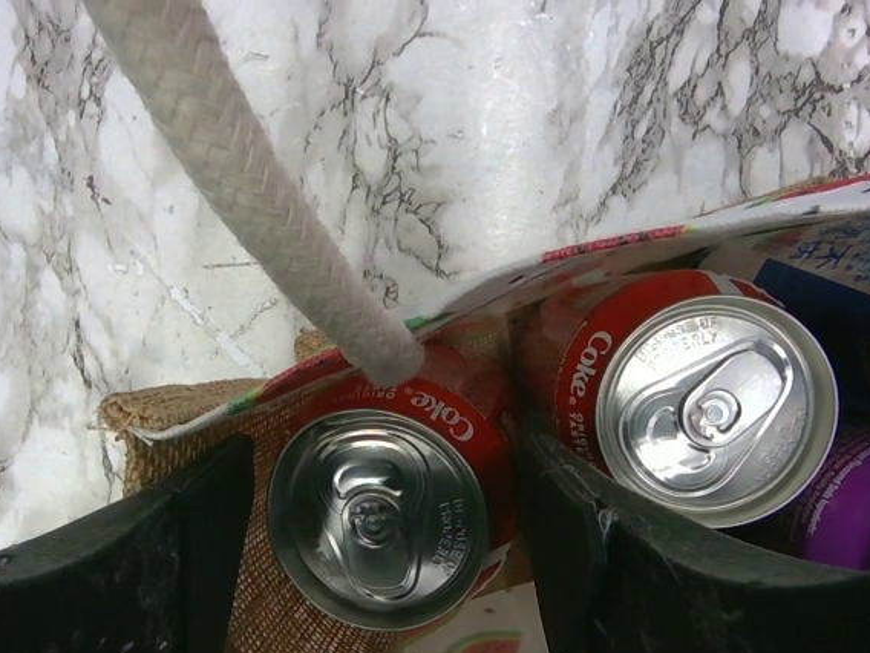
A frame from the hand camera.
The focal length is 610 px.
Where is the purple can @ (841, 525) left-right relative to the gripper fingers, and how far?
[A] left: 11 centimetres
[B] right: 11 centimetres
[B] right: 11 centimetres

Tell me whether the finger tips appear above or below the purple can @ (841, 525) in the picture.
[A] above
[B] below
[A] above

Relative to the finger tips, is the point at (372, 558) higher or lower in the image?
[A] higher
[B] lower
[B] lower

